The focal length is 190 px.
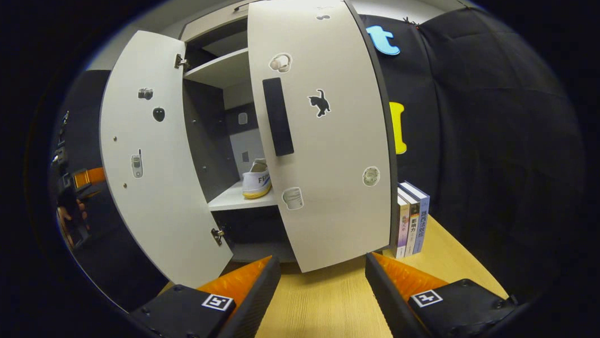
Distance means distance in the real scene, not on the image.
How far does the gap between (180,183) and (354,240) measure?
46.4 centimetres

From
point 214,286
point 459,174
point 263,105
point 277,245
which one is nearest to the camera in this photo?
point 214,286

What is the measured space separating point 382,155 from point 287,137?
20.8cm

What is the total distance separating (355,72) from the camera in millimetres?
313

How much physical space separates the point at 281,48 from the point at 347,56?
140 millimetres

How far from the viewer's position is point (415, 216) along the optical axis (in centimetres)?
43.3

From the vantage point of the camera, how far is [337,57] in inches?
12.03

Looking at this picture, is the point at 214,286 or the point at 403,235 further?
the point at 403,235

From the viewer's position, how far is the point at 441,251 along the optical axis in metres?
0.411

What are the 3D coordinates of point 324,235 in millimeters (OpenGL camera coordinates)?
(54, -175, -388)

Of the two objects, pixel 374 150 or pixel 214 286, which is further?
pixel 374 150

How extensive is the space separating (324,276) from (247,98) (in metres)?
0.770

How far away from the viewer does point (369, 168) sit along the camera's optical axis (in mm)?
365

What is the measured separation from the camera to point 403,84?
72.7 cm

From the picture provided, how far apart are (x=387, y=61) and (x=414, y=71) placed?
0.561 feet

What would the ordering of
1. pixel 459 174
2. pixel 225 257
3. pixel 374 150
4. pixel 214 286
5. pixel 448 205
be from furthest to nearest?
1. pixel 448 205
2. pixel 459 174
3. pixel 225 257
4. pixel 374 150
5. pixel 214 286

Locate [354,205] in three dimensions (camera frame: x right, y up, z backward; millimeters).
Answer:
(122, -95, -385)

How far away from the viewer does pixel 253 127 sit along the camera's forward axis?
656 millimetres

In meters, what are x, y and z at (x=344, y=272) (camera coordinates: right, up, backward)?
(0.135, -0.378, -0.471)

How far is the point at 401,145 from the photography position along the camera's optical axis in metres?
0.801

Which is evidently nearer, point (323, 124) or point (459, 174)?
point (323, 124)

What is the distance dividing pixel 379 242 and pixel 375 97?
1.371 ft

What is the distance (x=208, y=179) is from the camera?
0.493m
